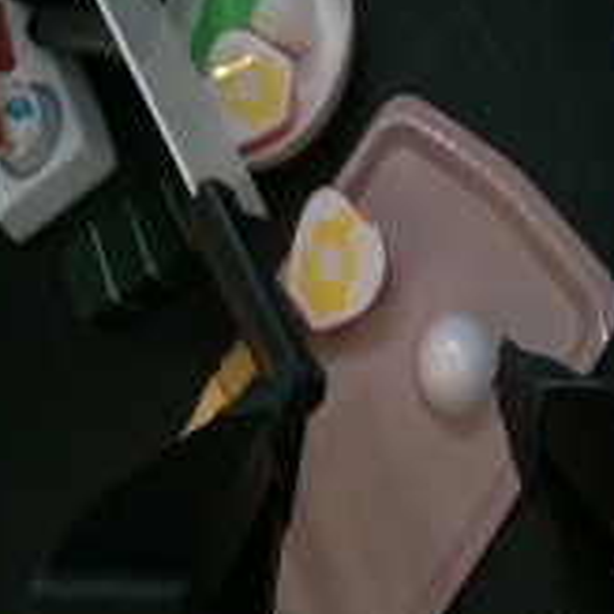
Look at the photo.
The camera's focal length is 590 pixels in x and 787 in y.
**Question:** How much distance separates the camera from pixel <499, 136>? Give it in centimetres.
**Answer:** Measured from the camera, pixel <499, 136> is 29.0 centimetres away.

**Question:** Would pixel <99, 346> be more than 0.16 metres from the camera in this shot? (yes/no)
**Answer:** Yes.

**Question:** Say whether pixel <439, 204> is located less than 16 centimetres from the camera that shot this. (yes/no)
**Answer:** No.

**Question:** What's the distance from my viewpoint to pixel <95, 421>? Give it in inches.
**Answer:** From where the picture was taken, pixel <95, 421> is about 13.7 inches away.

